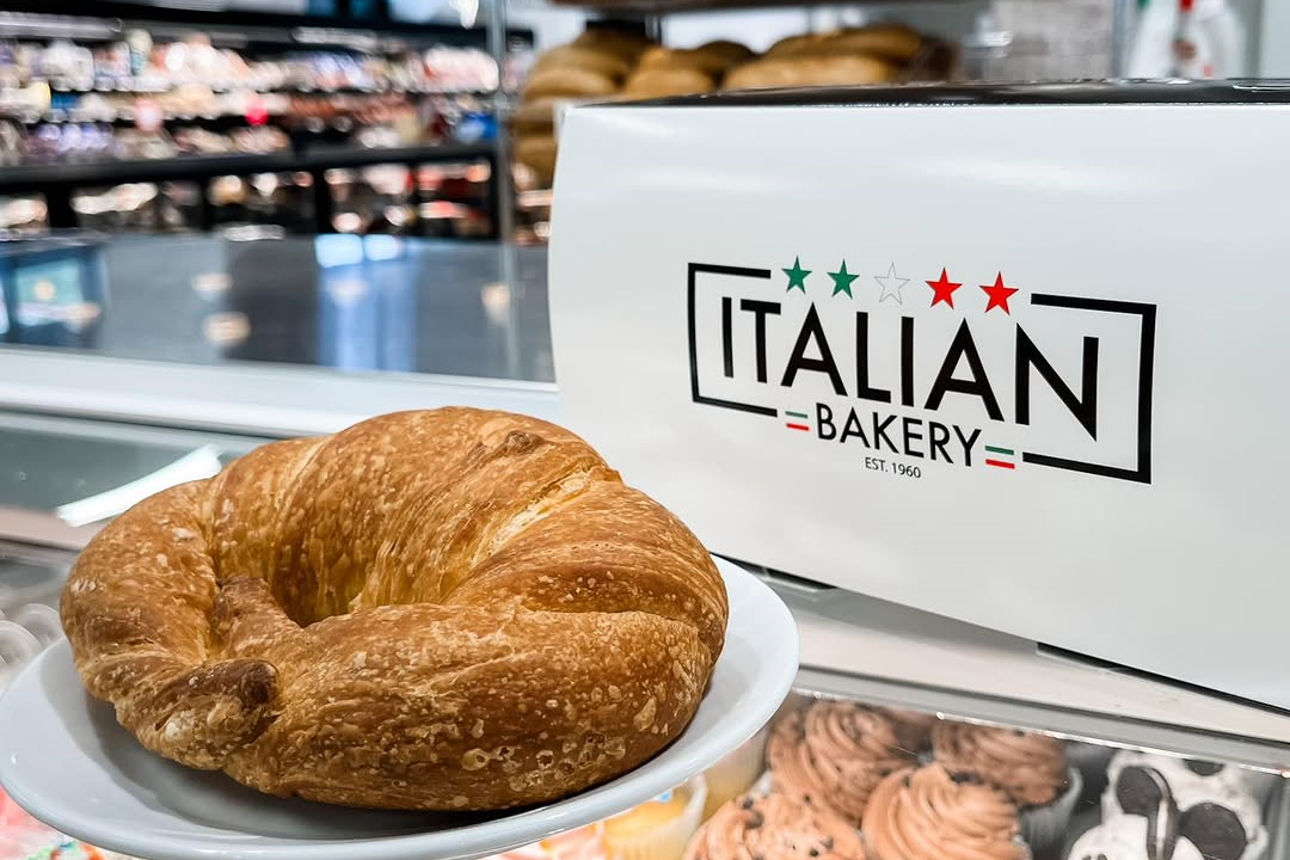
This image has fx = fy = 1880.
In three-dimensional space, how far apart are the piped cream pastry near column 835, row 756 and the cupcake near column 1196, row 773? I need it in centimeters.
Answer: Around 14 centimeters
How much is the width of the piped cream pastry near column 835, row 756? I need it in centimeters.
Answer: Around 6 centimeters
